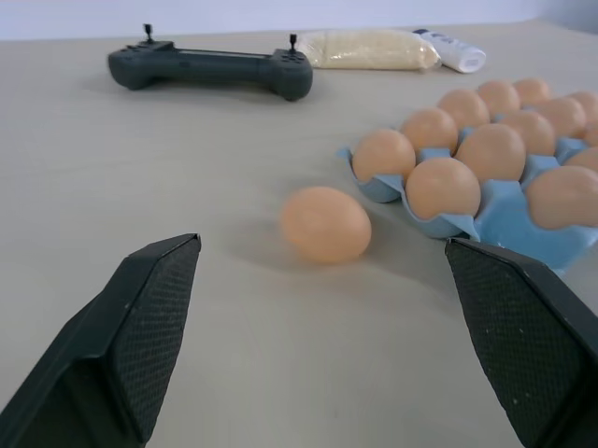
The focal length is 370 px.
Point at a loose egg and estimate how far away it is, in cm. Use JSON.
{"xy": [325, 222], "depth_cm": 17.8}
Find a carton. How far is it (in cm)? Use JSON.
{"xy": [510, 213], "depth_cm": 19.1}
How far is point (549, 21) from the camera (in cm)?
79.7
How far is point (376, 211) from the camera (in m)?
0.236
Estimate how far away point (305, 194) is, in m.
0.190
